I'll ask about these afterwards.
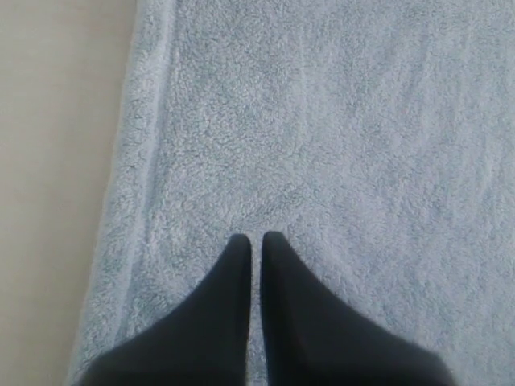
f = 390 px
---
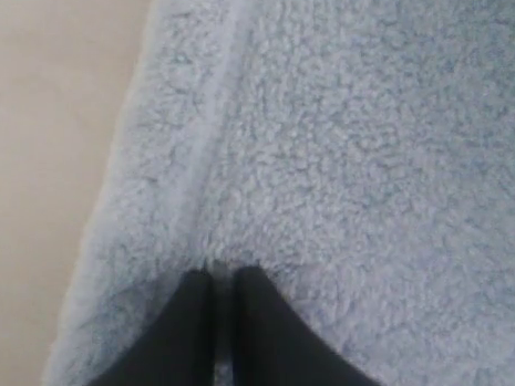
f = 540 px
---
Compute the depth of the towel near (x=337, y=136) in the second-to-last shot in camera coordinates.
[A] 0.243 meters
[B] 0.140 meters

A

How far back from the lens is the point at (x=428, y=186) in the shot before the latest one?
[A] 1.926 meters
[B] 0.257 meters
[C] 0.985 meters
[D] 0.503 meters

B

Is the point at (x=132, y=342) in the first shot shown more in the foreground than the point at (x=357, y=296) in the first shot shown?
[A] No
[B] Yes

B

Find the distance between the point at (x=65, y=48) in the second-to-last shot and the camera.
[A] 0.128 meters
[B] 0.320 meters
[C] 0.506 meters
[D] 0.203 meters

D

